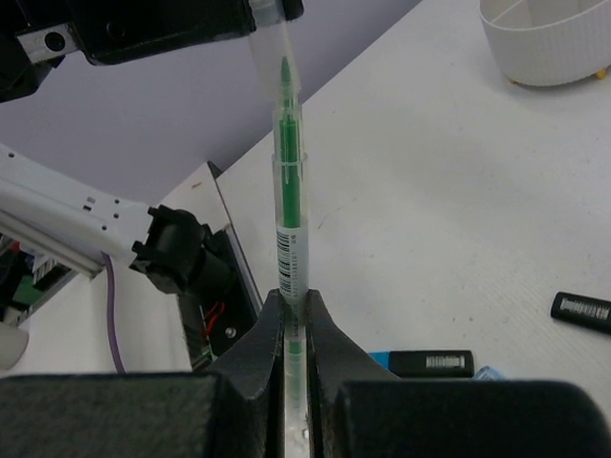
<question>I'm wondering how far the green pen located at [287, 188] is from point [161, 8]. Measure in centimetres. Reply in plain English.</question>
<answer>Around 5.7cm, point to point.</answer>
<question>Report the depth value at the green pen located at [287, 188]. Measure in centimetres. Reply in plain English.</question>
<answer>The green pen located at [287, 188] sits about 11.5cm away.</answer>
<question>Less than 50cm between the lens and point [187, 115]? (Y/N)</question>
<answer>N.</answer>
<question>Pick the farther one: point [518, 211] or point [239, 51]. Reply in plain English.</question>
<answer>That would be point [239, 51].</answer>
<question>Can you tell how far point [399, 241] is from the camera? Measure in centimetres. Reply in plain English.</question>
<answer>Point [399, 241] sits about 47.7cm away.</answer>
